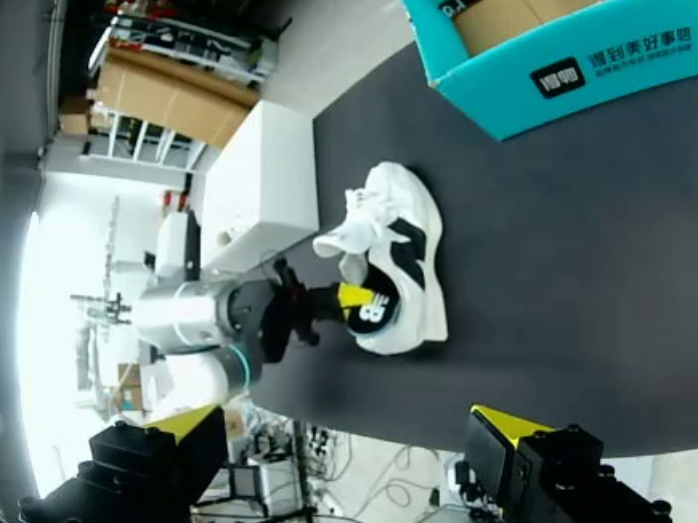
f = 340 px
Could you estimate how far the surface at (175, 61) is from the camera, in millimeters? Roughly 2718 millimeters.
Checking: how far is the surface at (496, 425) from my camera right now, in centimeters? Roughly 8.4 centimeters.
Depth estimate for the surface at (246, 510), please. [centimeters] About 192.6 centimeters.
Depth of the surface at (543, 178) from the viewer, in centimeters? It's about 36.3 centimeters away.
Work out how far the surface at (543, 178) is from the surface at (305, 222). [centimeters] Approximately 46.0 centimeters.
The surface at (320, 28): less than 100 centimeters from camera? No
